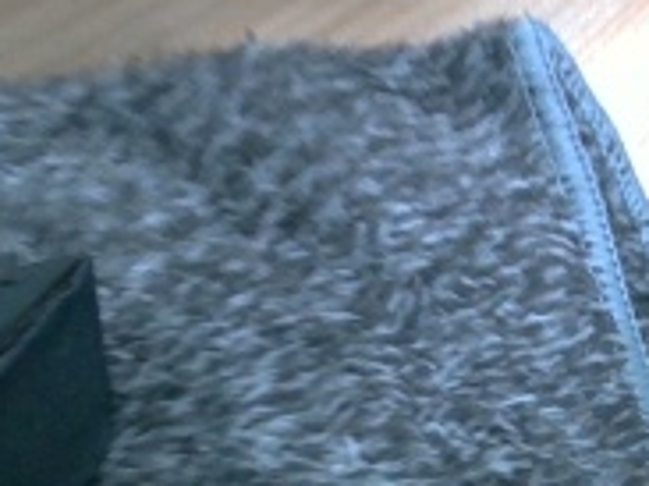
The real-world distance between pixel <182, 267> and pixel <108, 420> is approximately 2.4cm.
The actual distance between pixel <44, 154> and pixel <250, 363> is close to 4.9cm.
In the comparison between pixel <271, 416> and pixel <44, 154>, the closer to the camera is pixel <271, 416>.
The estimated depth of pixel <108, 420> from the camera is 9.5cm.
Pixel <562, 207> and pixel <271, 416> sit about 5.1cm from each other.
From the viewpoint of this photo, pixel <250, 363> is 10.0cm away.
